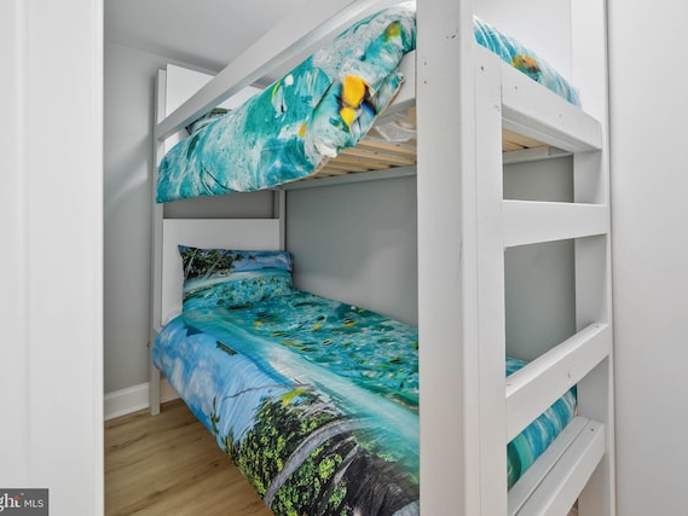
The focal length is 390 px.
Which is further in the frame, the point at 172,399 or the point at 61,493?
the point at 172,399

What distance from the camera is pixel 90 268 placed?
0.31 m

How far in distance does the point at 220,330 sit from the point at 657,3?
181 cm

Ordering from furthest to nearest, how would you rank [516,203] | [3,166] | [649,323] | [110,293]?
[110,293]
[649,323]
[516,203]
[3,166]

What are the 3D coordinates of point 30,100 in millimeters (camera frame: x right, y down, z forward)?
(-225, -113, 282)

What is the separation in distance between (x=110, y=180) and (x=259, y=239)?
89 centimetres

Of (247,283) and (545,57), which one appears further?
(247,283)

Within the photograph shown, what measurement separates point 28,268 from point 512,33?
1606 mm

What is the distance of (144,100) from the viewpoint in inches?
89.0

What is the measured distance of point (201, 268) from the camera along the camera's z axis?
2.18 metres

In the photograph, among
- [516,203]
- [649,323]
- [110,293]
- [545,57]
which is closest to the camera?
[516,203]

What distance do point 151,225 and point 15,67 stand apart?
2218 mm

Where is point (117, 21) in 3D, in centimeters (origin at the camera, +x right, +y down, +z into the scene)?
(-109, -115, 189)

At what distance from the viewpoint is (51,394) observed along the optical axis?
11.4 inches

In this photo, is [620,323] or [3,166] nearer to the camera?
[3,166]

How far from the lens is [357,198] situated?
2071 mm

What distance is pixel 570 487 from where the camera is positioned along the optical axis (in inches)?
34.6

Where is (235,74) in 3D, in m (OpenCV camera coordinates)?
(-0.35, -0.60, 1.27)

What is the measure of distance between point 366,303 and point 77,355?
5.78 ft

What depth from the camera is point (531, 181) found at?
1319 mm

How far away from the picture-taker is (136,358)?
228 centimetres

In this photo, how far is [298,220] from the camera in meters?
2.55

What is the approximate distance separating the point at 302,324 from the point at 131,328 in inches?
44.9
